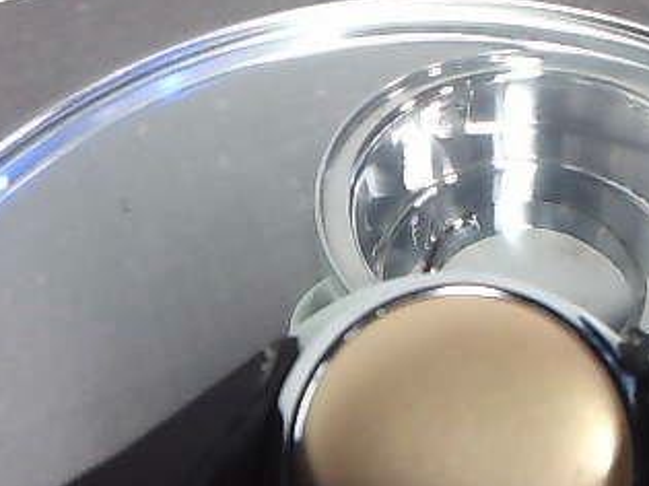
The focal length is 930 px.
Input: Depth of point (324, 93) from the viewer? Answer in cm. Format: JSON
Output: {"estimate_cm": 71.2}
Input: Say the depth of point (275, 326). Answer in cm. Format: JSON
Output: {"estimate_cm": 59.5}
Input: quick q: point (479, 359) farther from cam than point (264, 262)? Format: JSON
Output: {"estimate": false}
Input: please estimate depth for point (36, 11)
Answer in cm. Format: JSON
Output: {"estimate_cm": 85.1}
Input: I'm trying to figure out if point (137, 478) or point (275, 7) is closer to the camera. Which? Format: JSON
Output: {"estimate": "point (137, 478)"}
